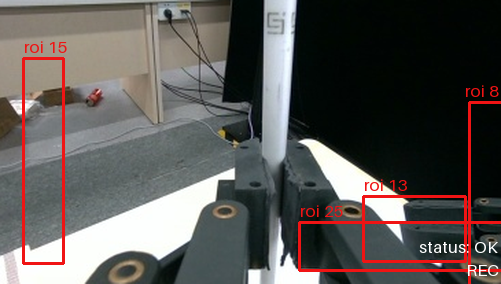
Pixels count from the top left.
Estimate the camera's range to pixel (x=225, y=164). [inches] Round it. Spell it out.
Sixty inches.

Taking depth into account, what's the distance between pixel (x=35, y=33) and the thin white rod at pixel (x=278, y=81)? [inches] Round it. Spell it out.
Fifty-seven inches.

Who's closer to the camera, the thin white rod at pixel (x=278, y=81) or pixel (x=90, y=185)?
The thin white rod at pixel (x=278, y=81).

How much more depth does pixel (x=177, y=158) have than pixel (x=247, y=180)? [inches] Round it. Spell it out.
Fifty-seven inches.

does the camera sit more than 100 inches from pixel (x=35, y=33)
No.

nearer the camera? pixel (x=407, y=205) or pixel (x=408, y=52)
Pixel (x=407, y=205).

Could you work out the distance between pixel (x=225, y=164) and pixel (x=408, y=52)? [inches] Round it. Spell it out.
Thirty-seven inches.

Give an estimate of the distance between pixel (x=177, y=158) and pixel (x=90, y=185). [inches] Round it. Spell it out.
Seventeen inches.

